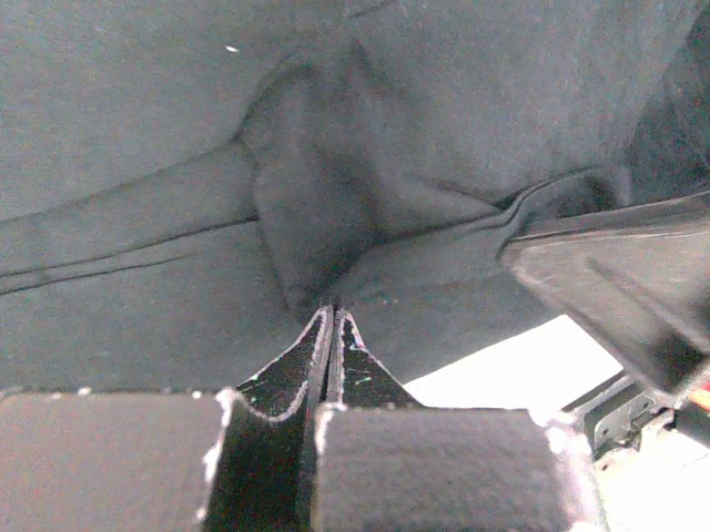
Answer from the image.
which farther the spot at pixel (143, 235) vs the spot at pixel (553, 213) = the spot at pixel (553, 213)
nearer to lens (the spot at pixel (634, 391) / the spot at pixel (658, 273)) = the spot at pixel (658, 273)
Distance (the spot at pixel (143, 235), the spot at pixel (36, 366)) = 61 mm
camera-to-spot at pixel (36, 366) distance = 153 mm
